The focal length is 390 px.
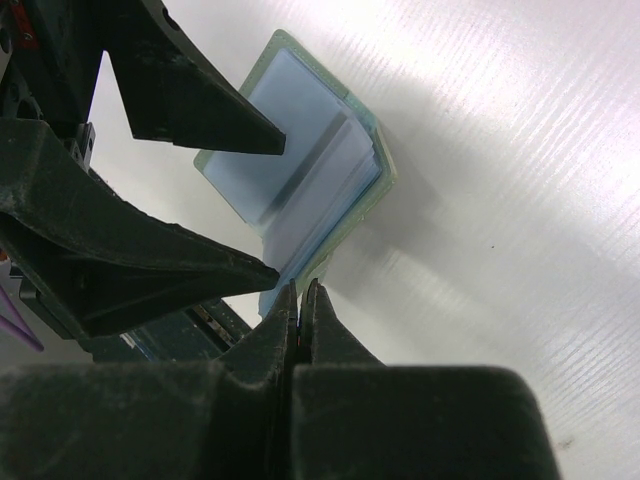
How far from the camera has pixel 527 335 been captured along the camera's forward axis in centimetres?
19.3

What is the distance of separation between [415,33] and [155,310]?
7.05 inches

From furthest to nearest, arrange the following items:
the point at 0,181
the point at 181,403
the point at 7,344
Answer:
the point at 7,344 → the point at 0,181 → the point at 181,403

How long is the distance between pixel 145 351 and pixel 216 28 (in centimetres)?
25.5

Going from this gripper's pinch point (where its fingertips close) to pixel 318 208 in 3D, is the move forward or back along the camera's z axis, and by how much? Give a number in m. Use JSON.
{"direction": "forward", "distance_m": 0.027}

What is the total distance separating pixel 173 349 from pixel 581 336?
0.279m

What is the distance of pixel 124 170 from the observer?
0.308m

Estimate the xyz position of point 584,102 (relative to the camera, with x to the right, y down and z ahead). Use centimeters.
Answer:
(11.4, -6.1, 16.8)

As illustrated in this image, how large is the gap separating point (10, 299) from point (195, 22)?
36.5cm

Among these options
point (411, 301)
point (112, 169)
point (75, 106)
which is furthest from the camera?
point (112, 169)

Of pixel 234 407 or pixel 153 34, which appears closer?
pixel 234 407

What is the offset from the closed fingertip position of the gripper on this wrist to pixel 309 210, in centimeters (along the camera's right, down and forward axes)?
(0.0, -3.5, 3.8)

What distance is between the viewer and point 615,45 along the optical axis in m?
0.161

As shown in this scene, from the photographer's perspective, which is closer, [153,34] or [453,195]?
[153,34]

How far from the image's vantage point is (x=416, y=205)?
0.208 m

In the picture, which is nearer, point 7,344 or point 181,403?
point 181,403

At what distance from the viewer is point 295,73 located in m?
0.220

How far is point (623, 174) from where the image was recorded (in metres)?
0.166

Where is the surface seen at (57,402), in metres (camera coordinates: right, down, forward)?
(-0.022, 0.013, 0.032)

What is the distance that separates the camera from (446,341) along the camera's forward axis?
21.2 centimetres

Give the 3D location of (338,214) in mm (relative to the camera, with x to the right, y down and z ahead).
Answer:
(6, -11, 156)

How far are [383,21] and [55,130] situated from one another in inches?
6.30

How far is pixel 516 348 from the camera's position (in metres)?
0.196

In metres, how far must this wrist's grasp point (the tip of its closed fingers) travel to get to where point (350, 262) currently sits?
0.085

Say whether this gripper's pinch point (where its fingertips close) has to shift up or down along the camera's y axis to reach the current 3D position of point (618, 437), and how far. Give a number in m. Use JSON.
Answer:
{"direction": "down", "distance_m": 0.072}

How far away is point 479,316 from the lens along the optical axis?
20.2 centimetres

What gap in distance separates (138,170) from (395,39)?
211mm
